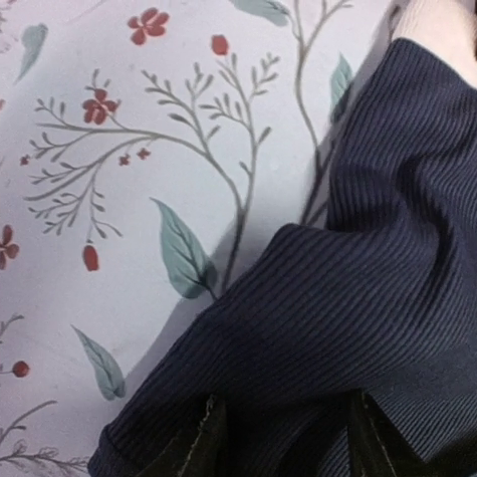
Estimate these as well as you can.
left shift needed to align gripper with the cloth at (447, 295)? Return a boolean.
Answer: False
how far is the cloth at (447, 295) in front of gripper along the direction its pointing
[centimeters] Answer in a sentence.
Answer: Projected onto the approach axis, the distance from the fingertips to the cloth at (447, 295) comes to 1.0 centimeters.
